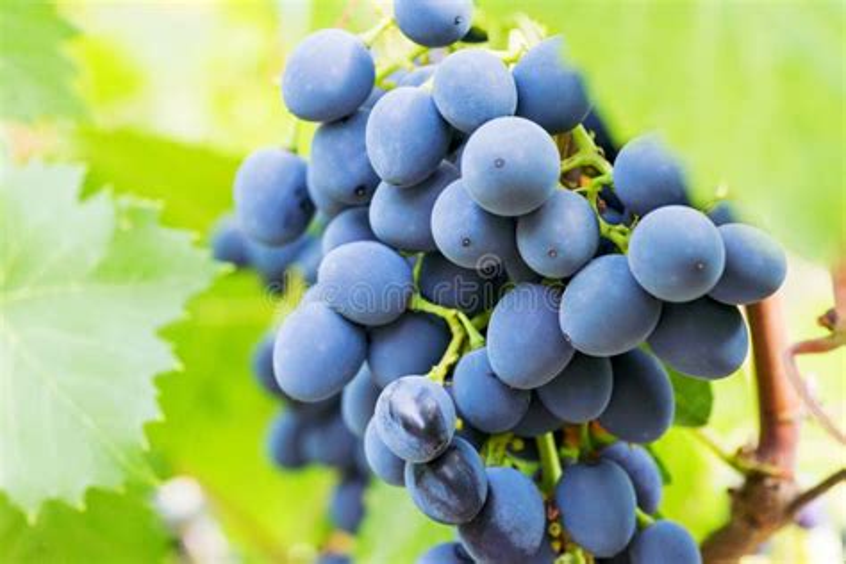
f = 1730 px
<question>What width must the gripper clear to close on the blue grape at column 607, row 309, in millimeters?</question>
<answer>19 millimeters</answer>
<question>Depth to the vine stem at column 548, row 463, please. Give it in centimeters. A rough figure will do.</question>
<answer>37 centimeters</answer>
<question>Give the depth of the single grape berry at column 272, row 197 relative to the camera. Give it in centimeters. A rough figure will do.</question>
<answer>39 centimeters</answer>
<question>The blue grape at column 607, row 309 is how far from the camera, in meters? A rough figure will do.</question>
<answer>0.33 meters</answer>
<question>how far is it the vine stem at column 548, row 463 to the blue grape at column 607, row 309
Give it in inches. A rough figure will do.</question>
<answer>2 inches</answer>
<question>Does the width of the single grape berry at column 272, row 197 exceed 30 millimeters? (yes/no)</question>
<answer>no</answer>
